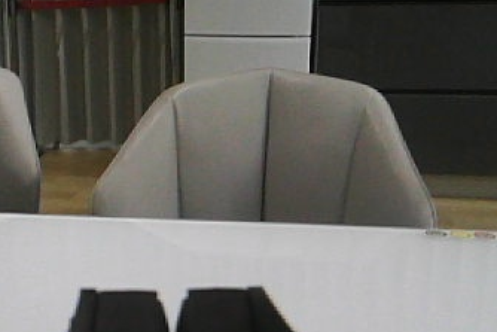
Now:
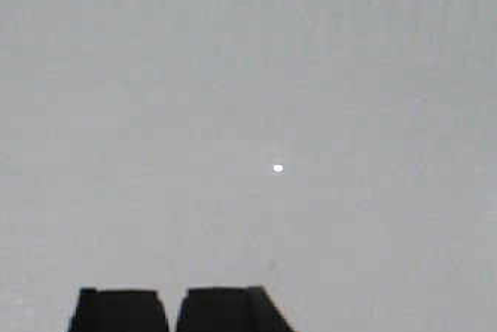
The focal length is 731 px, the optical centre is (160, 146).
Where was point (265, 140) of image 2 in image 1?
out of view
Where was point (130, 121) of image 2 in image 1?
out of view
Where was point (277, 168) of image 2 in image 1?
out of view
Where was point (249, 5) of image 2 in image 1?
out of view
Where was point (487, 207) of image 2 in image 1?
out of view
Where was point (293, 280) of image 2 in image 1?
out of view
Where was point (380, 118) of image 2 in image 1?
out of view
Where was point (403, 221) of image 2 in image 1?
out of view
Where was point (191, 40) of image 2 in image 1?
out of view
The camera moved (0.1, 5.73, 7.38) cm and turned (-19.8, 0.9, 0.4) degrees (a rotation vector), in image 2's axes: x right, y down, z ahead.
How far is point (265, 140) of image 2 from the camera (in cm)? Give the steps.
In image 1: out of view, so can't triangulate
Depth ≈ 43.4 cm
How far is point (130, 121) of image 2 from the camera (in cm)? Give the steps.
In image 1: out of view, so can't triangulate
Depth ≈ 45.2 cm
